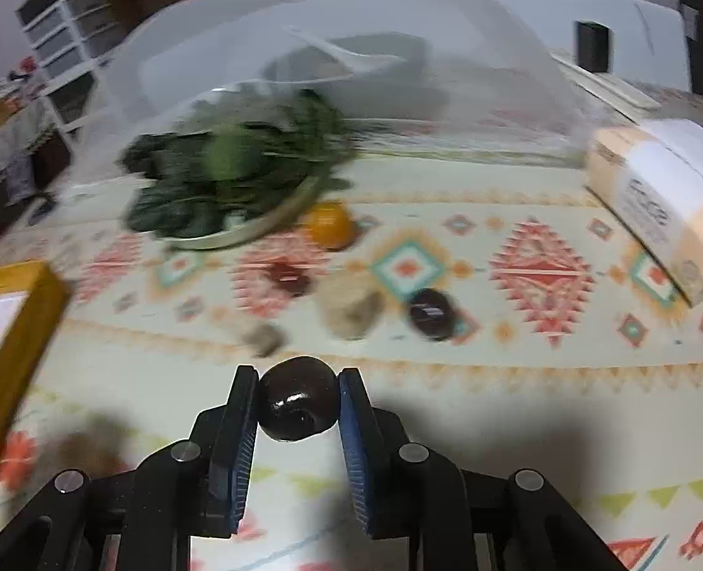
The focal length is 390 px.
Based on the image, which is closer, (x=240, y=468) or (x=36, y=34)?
(x=240, y=468)

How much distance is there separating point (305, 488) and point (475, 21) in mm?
389

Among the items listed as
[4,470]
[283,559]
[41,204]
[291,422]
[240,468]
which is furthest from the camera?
[41,204]

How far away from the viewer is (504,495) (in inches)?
2.84

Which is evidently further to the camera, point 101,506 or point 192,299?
point 192,299

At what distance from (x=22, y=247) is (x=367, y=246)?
0.497 m

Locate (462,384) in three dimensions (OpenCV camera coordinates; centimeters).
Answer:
(5.9, 5.2, 19.5)

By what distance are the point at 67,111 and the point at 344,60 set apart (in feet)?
4.839

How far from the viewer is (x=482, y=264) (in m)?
0.246

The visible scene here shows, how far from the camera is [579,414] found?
16.8cm

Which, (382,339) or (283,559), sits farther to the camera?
(382,339)

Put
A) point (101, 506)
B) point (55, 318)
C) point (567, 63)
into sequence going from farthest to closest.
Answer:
point (567, 63) > point (55, 318) > point (101, 506)

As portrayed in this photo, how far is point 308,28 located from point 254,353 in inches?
15.57

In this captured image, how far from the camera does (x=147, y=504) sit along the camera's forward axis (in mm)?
58

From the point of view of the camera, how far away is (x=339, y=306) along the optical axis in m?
0.212

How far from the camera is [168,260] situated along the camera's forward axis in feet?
1.011

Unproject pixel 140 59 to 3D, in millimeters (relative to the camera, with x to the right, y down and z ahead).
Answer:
(-277, -313, 405)

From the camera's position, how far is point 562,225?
257 mm

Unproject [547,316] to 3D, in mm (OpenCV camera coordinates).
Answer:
(118, 19, 211)

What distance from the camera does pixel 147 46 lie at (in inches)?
15.71

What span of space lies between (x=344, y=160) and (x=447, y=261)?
0.165 metres

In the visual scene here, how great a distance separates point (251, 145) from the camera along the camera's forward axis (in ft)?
0.913

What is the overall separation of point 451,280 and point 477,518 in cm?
18.5
